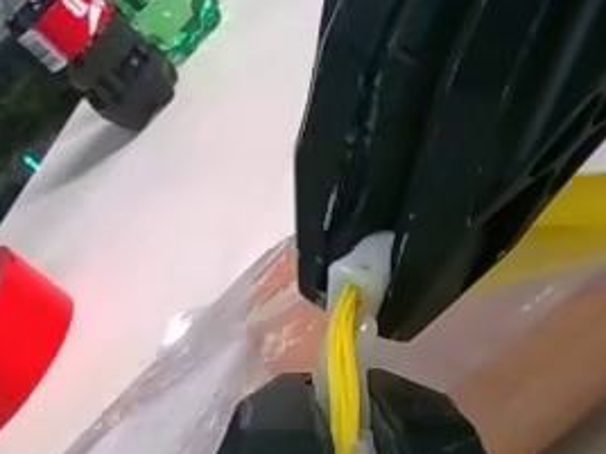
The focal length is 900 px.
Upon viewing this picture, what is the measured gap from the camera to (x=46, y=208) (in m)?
0.617

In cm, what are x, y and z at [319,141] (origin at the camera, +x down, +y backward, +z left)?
(-0.9, -10.0, -0.2)

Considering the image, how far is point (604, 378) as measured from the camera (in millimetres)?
163

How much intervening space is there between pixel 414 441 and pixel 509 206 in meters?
0.034

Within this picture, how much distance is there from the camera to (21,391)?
1.380 ft

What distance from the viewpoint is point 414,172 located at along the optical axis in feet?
0.312

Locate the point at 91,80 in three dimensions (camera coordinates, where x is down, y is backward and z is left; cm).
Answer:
(-8.7, -54.5, 12.7)

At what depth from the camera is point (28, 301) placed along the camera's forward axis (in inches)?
17.05

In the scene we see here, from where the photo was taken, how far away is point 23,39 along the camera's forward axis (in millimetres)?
533

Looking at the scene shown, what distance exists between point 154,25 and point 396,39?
502 mm

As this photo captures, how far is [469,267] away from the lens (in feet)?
0.336

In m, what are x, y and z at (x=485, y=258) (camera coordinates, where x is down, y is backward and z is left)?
(0.004, -0.105, -0.021)

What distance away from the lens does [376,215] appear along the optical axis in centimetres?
9.8

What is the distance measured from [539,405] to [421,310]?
7.2 centimetres

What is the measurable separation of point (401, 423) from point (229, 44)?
488 mm

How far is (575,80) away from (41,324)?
0.380m

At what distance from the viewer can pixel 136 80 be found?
1.808 feet

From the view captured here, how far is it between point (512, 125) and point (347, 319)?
0.025 meters
